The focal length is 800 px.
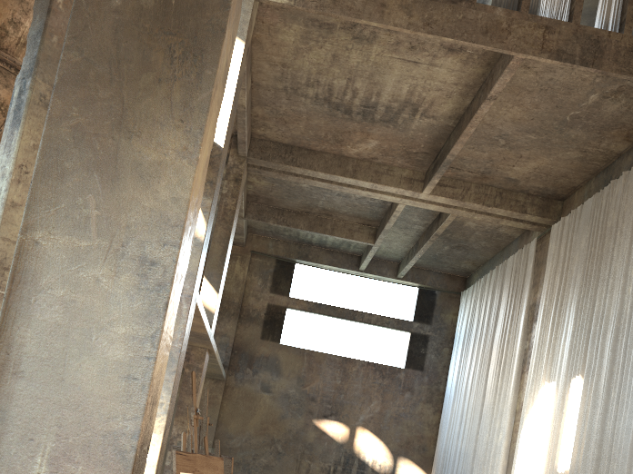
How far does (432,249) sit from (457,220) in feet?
11.1

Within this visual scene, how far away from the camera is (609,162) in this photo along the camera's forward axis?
1848 cm

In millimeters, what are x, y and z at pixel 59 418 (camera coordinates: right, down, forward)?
(-1713, 1196, 5159)

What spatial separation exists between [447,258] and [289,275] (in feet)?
19.0

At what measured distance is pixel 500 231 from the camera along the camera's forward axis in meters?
24.2

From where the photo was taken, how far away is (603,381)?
15.4 metres

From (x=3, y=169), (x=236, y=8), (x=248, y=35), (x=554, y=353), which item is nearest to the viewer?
(x=236, y=8)

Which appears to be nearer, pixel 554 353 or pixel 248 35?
pixel 248 35

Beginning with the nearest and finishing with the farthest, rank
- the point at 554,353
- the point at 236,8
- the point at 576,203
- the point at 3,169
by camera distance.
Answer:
the point at 236,8 < the point at 3,169 < the point at 554,353 < the point at 576,203

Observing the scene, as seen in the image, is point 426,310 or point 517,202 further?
point 426,310

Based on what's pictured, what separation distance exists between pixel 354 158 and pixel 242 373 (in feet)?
35.9

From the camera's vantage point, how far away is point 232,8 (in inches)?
239

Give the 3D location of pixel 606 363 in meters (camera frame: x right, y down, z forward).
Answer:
(5.62, 2.46, 15.52)

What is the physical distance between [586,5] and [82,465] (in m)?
18.9

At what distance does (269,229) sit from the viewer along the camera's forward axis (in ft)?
94.0

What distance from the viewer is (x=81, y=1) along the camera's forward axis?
234 inches

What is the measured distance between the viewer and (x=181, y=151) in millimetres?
5709

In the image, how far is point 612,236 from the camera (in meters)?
16.9

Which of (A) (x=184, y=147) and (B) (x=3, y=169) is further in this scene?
(B) (x=3, y=169)

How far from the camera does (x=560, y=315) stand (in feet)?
61.6

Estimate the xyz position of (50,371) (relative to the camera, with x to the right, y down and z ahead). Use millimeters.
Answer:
(-1784, 894, 5235)

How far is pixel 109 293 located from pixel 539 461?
14567 millimetres

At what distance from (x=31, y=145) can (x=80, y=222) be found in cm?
167
